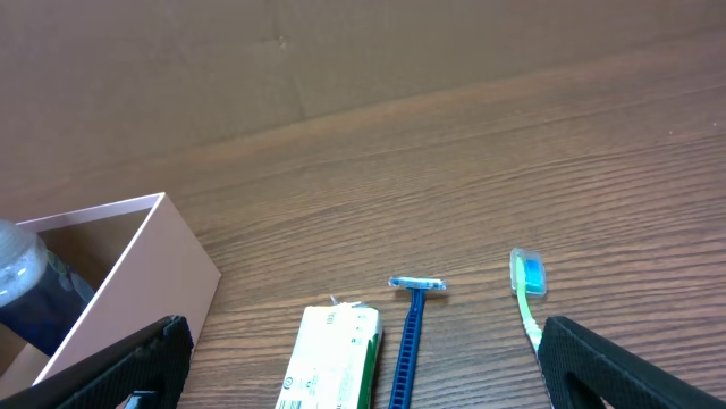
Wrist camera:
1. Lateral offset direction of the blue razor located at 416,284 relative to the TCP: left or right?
Right.
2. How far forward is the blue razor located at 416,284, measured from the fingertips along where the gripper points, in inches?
6.4 in.
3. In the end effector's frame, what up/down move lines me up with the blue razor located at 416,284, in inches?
Down by 4.1 in.
